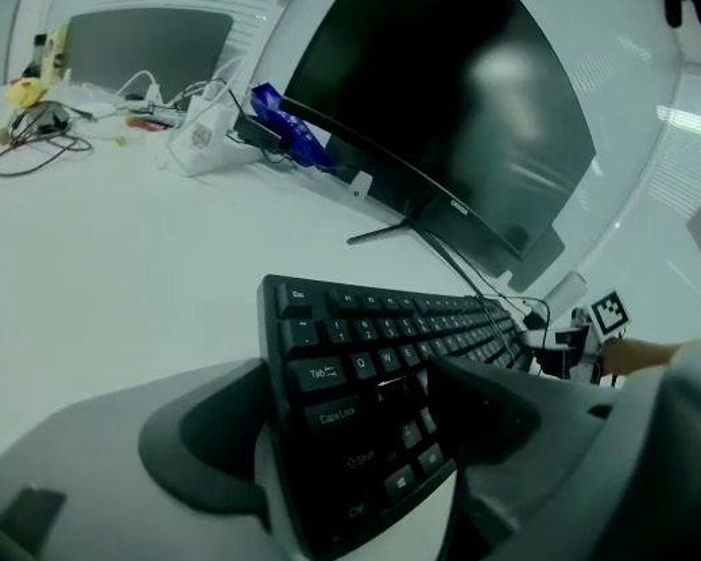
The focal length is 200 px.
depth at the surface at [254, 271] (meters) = 0.152
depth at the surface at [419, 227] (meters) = 0.404
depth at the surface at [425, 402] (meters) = 0.105
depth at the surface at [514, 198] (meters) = 0.312
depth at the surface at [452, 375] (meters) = 0.086
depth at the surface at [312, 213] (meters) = 0.264
